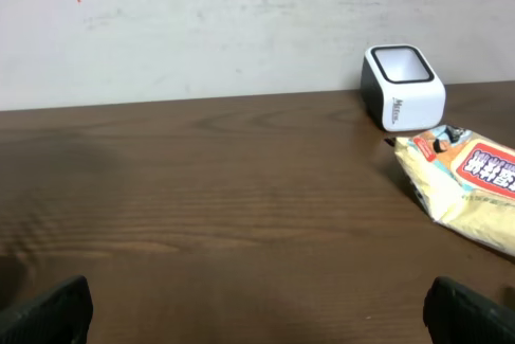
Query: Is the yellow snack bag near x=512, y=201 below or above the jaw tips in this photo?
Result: above
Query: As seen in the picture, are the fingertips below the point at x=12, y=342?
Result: no
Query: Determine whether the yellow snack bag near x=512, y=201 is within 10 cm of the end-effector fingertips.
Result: no
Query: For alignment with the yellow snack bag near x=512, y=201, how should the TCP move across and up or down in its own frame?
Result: right: 22.8 cm / down: 8.2 cm
